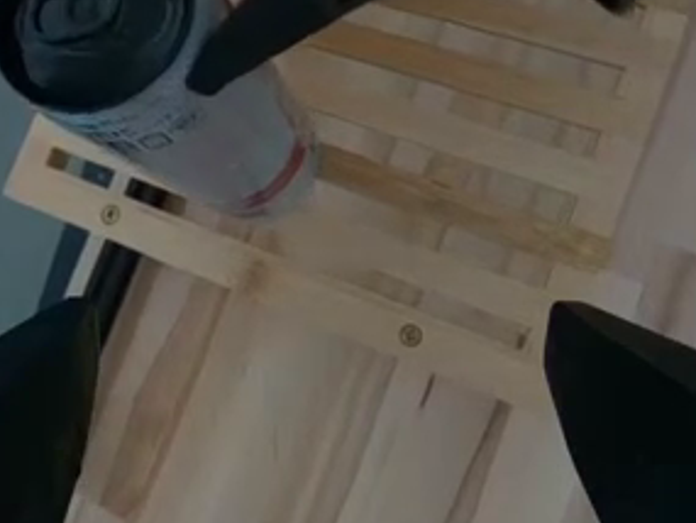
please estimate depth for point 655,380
9 cm

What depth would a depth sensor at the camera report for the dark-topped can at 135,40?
18 cm

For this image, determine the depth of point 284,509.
48 cm

